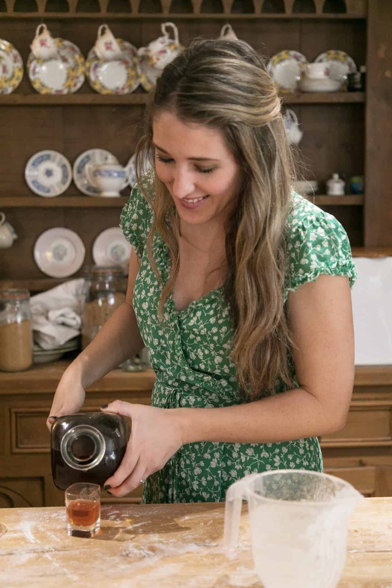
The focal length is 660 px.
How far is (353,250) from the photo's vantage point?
2496 millimetres

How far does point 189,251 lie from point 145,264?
0.11 meters

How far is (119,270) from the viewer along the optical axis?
2.59 meters

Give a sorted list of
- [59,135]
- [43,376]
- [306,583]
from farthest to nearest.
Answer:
[59,135] > [43,376] > [306,583]

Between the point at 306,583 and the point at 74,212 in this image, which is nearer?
the point at 306,583

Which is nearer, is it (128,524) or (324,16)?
(128,524)

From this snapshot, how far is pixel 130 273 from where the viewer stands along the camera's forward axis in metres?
1.49

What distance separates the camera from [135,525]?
3.29 ft

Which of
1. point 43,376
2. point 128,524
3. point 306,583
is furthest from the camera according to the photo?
point 43,376

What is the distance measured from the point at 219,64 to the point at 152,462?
63 centimetres

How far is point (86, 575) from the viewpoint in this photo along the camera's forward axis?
86cm

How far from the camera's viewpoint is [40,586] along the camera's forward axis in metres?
0.83

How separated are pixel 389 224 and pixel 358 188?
20cm

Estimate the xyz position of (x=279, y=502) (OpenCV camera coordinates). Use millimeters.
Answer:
(90, 224, 706)

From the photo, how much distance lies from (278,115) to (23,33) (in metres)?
2.00

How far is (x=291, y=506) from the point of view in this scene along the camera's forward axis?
703 millimetres

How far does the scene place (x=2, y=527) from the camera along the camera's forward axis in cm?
100

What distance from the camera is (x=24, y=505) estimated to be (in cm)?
237

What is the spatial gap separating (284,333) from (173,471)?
14.9 inches

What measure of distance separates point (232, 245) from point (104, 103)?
5.39 ft

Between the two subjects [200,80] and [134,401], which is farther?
[134,401]

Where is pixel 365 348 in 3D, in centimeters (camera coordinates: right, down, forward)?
(62, 20, 242)

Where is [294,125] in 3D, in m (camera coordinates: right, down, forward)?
(0.38, -0.65, 2.54)
